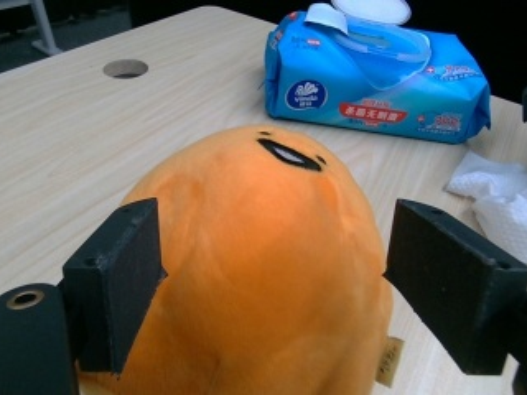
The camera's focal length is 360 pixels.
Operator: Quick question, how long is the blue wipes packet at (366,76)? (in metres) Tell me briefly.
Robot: I'd say 0.198 m.
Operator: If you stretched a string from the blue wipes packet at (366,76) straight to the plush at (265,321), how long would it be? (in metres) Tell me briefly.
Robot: They're about 0.266 m apart.
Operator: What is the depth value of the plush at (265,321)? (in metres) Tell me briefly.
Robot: Maybe 0.108 m.
